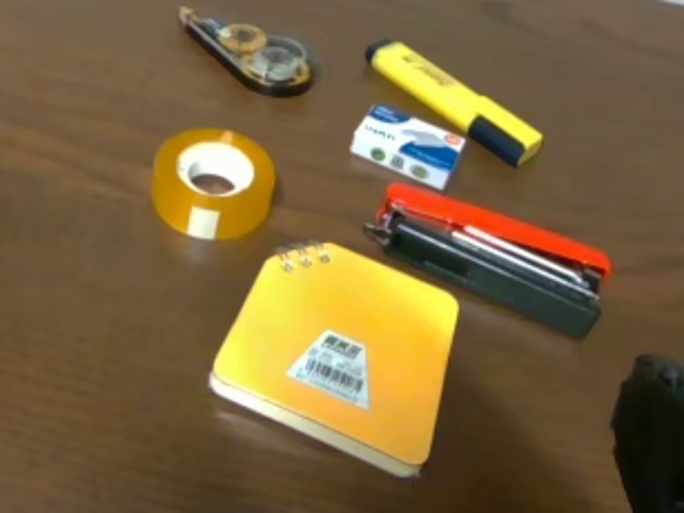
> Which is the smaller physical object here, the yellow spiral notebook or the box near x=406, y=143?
the box
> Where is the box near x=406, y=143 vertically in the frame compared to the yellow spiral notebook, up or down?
up
